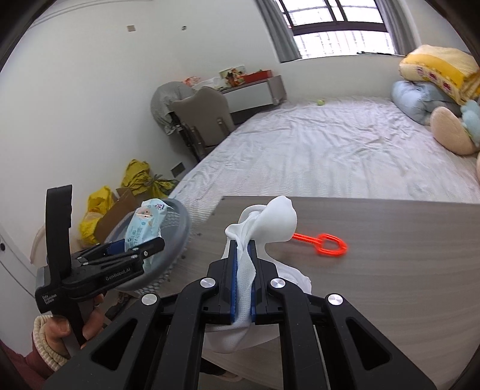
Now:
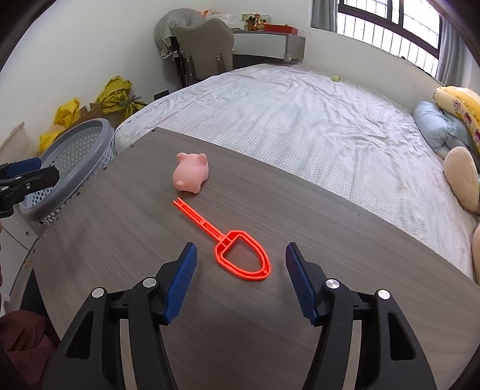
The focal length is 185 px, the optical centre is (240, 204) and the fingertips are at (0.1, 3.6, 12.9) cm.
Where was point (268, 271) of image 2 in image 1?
[345, 247]
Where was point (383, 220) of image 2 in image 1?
[399, 200]
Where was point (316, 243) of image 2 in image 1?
[361, 227]
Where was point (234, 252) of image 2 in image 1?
[324, 246]
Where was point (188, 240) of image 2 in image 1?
[296, 252]
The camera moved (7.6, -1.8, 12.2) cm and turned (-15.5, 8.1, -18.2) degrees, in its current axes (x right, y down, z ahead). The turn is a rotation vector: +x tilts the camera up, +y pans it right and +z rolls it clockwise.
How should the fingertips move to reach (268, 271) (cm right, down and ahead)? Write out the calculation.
Match in image 1: (345, 247)
Lens distortion: too large to triangulate
Estimated depth ~ 13.6 cm
Right of the camera ~ 2.2 cm
Down from the camera ~ 5.1 cm
From the fingertips = (right, down, depth) - fingertips = (2.2, 5.1, 13.6) - (0.1, 3.6, 12.9) = (2.1, 1.5, 0.7) cm
Between the fingers? maybe
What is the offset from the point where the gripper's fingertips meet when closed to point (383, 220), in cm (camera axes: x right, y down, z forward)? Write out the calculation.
Match in image 1: (399, 200)
Lens distortion: too large to triangulate
Estimated depth ~ 16.1 cm
Right of the camera ~ 16.0 cm
Down from the camera ~ 1.8 cm
From the fingertips = (right, down, depth) - fingertips = (16.0, 1.8, 16.1) - (0.1, 3.6, 12.9) = (15.9, -1.8, 3.2) cm
Between the fingers? no
